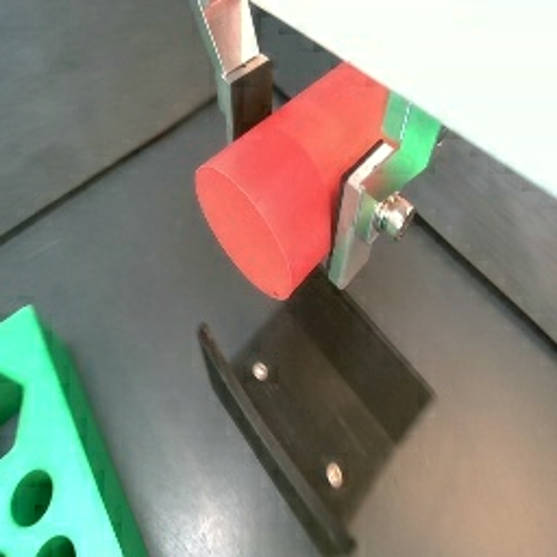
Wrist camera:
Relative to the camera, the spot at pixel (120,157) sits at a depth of 352 mm.
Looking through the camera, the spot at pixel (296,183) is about 122 mm away.
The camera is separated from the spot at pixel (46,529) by 179 mm.
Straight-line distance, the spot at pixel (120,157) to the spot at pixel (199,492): 260 mm.
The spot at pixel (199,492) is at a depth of 233 mm.
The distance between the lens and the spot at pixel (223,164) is 124 mm.
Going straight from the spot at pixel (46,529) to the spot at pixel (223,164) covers 174 mm.
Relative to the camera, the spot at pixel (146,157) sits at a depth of 361 mm.
